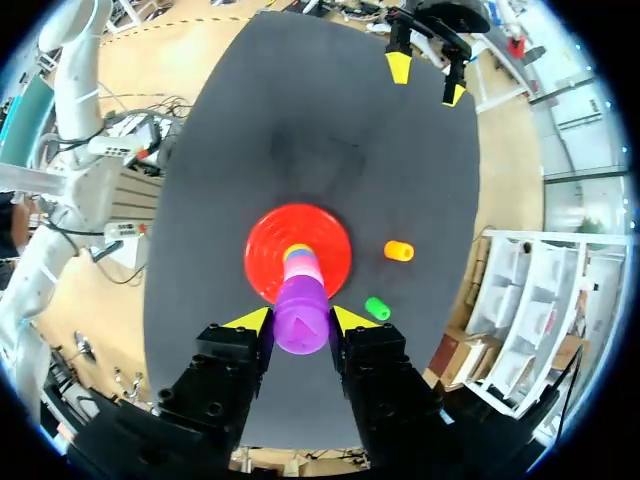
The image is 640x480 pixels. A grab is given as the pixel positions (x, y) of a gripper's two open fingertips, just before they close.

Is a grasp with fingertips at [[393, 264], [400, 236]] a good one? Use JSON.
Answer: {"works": true}

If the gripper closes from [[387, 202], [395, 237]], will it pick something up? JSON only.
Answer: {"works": false, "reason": "misses"}

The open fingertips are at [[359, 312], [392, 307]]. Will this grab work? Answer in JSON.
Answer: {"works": true}

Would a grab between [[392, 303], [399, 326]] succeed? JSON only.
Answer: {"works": false, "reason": "misses"}

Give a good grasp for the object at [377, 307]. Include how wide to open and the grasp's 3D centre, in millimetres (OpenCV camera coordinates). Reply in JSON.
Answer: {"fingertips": [[371, 295], [381, 320]], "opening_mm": 59, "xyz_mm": [121, 133, 347]}

